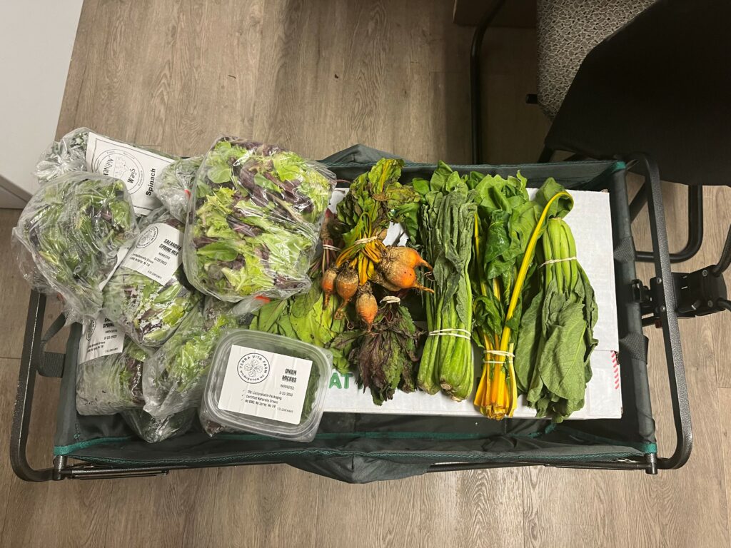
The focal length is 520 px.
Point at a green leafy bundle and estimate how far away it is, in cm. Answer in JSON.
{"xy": [446, 282], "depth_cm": 71.5}
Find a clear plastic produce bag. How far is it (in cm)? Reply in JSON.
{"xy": [253, 220], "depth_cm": 65.0}
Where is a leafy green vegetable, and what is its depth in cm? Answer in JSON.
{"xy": [505, 275], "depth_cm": 72.3}
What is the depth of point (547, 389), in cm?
69.5
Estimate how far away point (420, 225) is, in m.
0.771
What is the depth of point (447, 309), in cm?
71.1
